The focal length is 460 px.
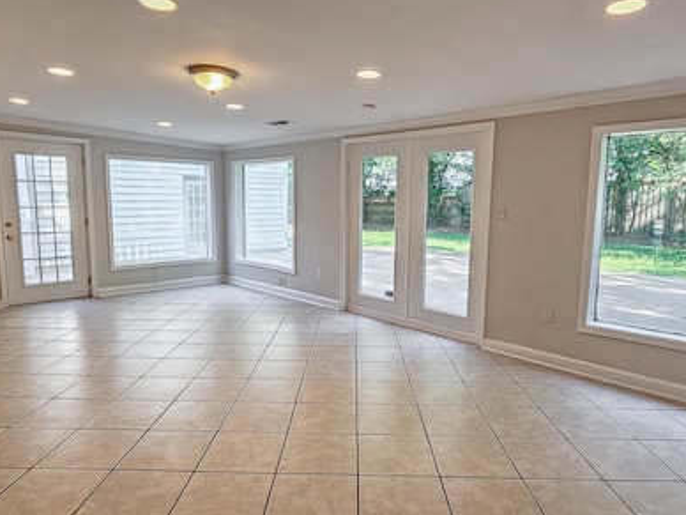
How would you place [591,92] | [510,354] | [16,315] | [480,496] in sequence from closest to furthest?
[480,496] → [591,92] → [510,354] → [16,315]

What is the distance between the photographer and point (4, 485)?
2.13 metres

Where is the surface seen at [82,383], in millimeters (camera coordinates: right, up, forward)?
(-1849, -892, 3293)

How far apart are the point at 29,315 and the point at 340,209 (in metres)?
3.63

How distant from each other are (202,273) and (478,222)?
459cm

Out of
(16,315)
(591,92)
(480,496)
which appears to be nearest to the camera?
(480,496)

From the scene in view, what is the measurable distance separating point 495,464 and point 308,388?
138 centimetres

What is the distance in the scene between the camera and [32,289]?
560cm

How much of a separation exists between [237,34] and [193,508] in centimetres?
228

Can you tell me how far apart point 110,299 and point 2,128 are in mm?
2289

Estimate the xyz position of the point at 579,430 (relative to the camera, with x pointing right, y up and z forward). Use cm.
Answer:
(141, -103, 272)

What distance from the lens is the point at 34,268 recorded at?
561 cm

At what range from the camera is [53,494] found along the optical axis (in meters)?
2.08

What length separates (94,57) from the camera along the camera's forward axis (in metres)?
2.82

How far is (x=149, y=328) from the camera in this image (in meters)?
4.72

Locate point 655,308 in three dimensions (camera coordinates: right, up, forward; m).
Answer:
(2.37, -0.39, 3.46)

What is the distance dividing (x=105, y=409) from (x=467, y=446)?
2.20 metres

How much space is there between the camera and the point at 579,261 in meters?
3.63

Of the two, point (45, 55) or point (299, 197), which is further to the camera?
point (299, 197)

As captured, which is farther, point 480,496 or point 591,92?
point 591,92

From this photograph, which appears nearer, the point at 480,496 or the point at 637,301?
the point at 480,496

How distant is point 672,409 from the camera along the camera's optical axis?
9.97 feet

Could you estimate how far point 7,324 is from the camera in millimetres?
4706
